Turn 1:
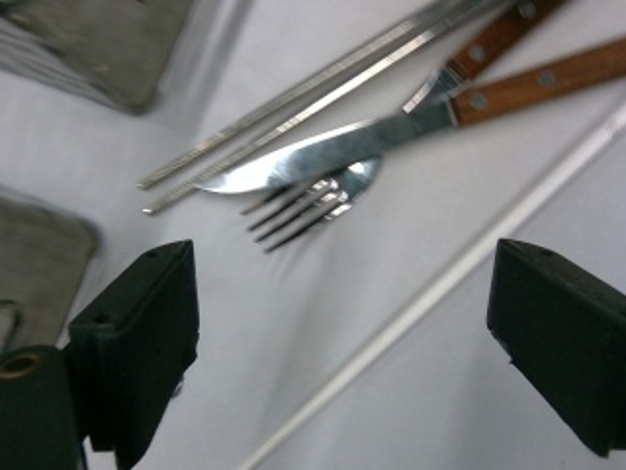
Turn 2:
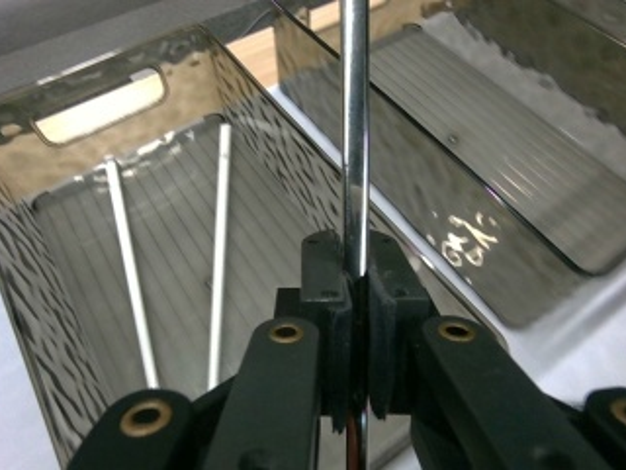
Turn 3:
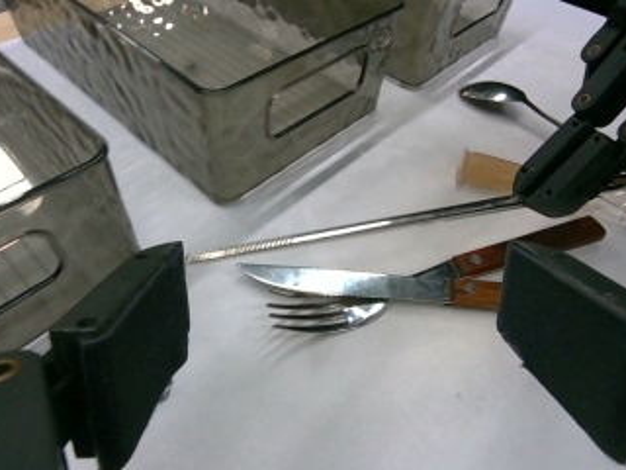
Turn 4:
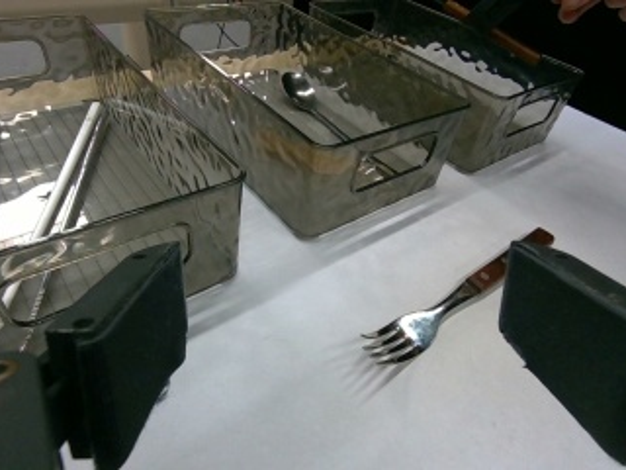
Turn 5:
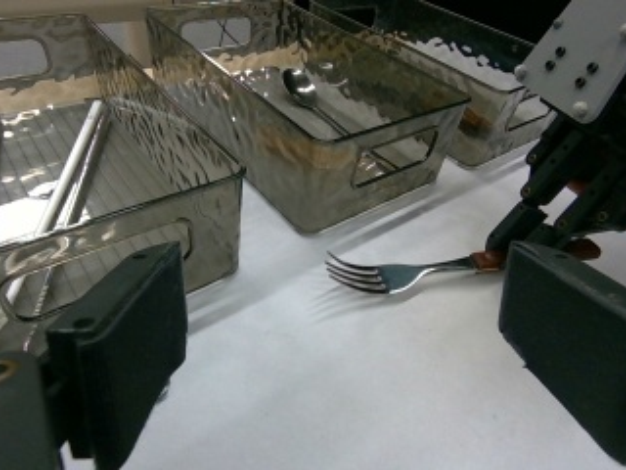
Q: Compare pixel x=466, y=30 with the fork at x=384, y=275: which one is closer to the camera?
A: The fork at x=384, y=275
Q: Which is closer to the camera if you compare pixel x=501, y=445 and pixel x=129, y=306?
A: Pixel x=129, y=306
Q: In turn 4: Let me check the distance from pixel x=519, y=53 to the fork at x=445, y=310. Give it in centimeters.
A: 34.2 cm
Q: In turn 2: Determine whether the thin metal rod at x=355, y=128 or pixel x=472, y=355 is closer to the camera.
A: Pixel x=472, y=355
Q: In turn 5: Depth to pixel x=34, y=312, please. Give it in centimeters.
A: 22.1 cm
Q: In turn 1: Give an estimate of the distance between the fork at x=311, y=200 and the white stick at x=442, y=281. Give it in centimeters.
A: 6.2 cm
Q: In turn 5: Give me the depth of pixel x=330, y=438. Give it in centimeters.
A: 19.9 cm
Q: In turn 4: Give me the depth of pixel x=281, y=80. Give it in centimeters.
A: 48.6 cm
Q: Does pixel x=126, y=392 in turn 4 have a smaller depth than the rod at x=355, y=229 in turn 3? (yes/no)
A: Yes
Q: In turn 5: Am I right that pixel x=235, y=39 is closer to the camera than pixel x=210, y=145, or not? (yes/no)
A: No
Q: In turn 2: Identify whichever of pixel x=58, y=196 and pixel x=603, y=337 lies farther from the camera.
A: Pixel x=58, y=196
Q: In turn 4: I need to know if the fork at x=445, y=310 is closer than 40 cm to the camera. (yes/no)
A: Yes
